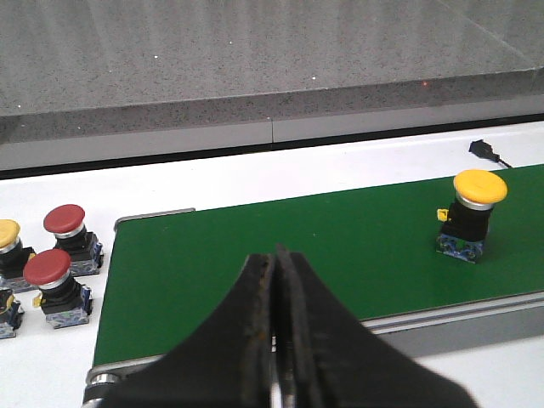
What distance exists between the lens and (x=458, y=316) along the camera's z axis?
1.082ft

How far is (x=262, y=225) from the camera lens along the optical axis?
39.9 cm

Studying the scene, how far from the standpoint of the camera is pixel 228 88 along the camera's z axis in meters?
0.561

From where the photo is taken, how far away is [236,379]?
5.9 cm

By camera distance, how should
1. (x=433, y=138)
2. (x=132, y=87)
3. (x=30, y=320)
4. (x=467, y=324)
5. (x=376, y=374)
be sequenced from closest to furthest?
1. (x=376, y=374)
2. (x=467, y=324)
3. (x=30, y=320)
4. (x=132, y=87)
5. (x=433, y=138)

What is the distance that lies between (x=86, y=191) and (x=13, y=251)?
0.162 m

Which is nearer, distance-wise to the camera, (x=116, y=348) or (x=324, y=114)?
(x=116, y=348)

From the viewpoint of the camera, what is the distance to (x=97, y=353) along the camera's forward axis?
0.303 m

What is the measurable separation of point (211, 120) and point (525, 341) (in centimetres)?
42.9

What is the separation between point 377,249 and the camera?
14.56 inches

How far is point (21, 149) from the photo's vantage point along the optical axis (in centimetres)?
56.5

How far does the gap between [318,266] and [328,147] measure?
0.289 metres

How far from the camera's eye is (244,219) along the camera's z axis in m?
0.407

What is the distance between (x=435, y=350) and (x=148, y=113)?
1.400 ft

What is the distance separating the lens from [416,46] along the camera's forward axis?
64.9cm

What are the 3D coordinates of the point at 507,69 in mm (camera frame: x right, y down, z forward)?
(323, -159, 578)

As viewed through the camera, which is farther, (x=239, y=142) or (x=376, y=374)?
(x=239, y=142)

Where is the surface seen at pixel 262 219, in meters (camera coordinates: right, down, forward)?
(-0.010, 0.034, 0.406)

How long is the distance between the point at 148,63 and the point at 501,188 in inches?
20.25

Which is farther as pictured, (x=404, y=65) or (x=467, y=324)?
(x=404, y=65)

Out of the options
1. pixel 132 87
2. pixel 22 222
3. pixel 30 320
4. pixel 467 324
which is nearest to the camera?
pixel 467 324

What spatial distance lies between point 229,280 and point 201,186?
0.226 metres

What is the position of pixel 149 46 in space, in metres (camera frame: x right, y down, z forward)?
(-0.203, -0.228, 0.688)
